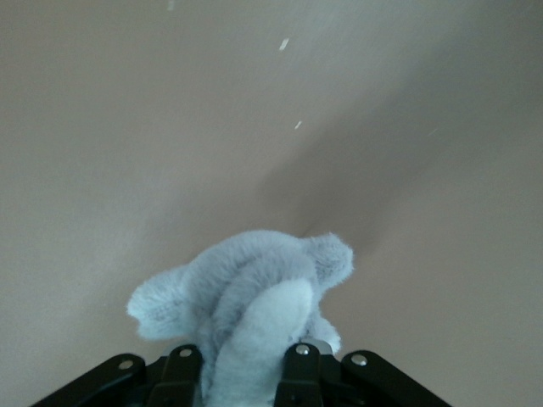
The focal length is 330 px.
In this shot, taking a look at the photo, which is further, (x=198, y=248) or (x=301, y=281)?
(x=198, y=248)

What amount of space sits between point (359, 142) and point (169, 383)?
8.31 inches

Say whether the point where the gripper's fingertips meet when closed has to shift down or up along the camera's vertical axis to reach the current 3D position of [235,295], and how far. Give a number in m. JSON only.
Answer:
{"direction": "up", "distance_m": 0.025}

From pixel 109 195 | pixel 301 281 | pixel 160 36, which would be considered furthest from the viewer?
pixel 109 195

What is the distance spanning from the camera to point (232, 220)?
0.272 m

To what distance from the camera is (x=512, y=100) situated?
241 millimetres

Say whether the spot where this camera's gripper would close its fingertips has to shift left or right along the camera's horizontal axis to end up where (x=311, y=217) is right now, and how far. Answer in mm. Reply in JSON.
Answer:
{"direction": "right", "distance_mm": 42}

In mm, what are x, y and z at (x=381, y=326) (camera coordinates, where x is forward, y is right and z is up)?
(291, 96, -108)

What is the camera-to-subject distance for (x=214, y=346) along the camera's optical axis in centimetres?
12.3

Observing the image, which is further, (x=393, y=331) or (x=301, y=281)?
(x=393, y=331)

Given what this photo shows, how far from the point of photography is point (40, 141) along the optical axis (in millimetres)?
260

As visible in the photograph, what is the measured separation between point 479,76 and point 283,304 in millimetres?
230

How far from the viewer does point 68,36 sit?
241 mm

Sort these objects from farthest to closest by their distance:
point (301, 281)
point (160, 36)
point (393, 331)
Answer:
point (393, 331) → point (160, 36) → point (301, 281)

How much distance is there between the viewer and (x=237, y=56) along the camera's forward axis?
0.791 feet

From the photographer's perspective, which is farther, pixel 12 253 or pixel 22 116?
pixel 12 253

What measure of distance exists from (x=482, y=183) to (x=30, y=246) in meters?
0.380

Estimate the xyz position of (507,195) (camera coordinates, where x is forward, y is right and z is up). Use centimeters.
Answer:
(25.9, 18.7, 0.7)

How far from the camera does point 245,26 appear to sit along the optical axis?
236 millimetres

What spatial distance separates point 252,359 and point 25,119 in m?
0.267

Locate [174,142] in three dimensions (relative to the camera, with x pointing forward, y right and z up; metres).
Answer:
(0.258, -0.078, 0.049)

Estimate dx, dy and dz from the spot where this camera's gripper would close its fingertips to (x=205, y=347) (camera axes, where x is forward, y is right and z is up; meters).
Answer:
(-0.041, -0.015, 0.006)

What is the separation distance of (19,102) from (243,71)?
0.176 metres

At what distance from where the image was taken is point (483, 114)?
0.245 meters

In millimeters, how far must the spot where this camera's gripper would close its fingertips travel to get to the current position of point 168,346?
181

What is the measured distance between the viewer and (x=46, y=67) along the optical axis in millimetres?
246

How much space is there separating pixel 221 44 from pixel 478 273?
27.8cm
